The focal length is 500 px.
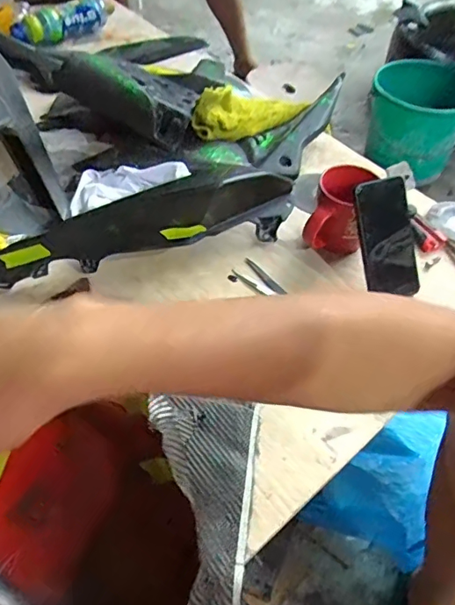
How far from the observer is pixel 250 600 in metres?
0.801

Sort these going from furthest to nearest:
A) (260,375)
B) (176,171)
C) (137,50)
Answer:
(137,50)
(176,171)
(260,375)

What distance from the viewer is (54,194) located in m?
0.726

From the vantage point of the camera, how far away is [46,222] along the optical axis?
28.63 inches

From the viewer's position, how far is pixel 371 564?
836mm

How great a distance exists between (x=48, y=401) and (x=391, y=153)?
1.336 metres

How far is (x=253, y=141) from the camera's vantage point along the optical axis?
84.2cm

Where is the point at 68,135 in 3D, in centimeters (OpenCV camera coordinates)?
(-27.6, -29.2, 86.4)

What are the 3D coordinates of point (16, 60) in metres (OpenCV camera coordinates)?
(-0.414, -0.474, 0.967)

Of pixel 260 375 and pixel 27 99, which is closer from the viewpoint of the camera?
pixel 260 375

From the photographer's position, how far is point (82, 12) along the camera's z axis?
1050 millimetres

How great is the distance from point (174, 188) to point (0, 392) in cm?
46.3

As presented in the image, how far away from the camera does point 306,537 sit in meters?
0.854

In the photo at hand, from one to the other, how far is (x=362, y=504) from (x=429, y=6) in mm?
1514

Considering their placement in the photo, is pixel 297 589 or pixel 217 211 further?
pixel 297 589

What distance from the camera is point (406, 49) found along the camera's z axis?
5.046 ft

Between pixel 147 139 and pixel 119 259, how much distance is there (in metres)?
0.217

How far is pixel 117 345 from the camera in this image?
0.228 meters

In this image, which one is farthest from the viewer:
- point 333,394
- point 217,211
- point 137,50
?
point 137,50

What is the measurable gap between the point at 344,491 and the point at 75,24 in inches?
41.31

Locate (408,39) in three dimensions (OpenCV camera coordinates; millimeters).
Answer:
(552, -804, 1508)

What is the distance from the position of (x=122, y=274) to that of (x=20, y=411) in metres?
0.483

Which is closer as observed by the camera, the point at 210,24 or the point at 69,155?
the point at 69,155
